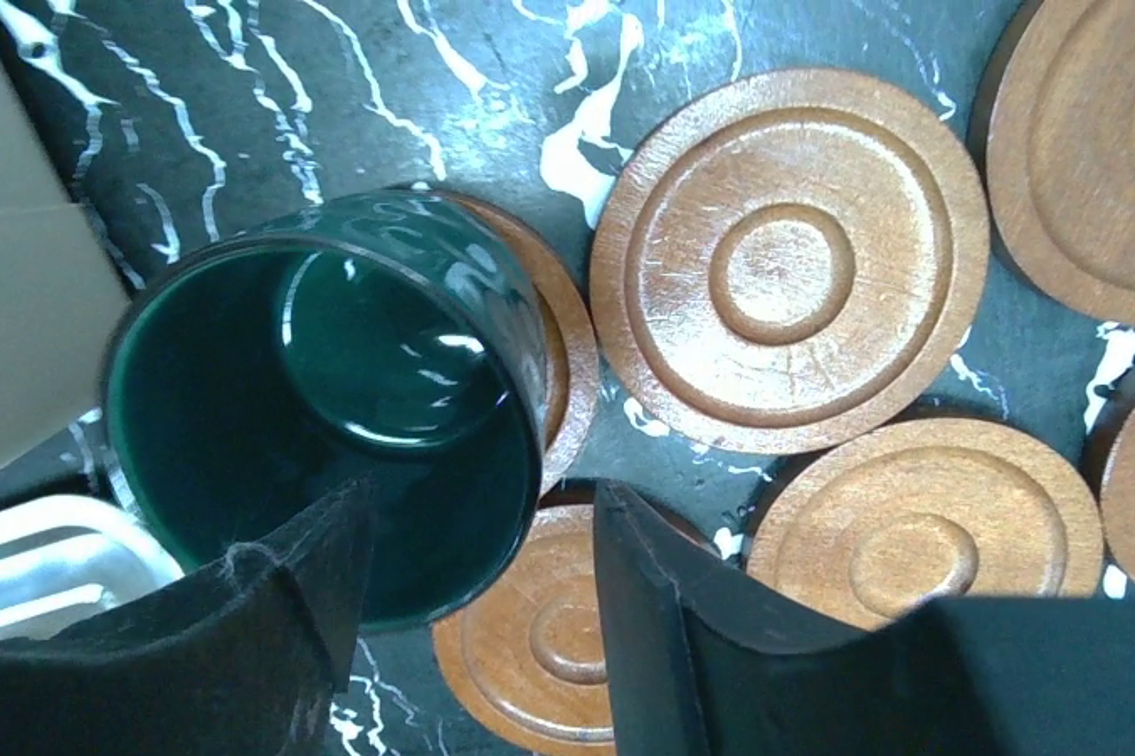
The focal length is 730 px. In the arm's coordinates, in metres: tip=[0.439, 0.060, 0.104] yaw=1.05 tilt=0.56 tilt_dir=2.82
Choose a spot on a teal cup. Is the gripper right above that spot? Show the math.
Teal cup: at (325, 362)
Where the gripper would land: (516, 395)
Offset right in the image ≈ -0.058 m
Offset up in the image ≈ 0.008 m
Image right, in the arm's axes = (cos(yaw), sin(yaw)) = (cos(1.05), sin(1.05)) = (0.498, 0.867)
Image up, in the arm's axes = (-sin(yaw), cos(yaw)) = (-0.867, 0.498)
Move = offset right × image right + offset up × image up = -0.058 × (0.498, 0.867) + 0.008 × (-0.867, 0.498) = (-0.036, -0.046) m
Goal = tip + move = (0.439, 0.060) + (-0.036, -0.046) = (0.403, 0.014) m
Length of the move = √((-0.036)² + (-0.046)²) = 0.058 m
Lined up (within 0.02 m)? 0.058 ≥ 0.02, so no
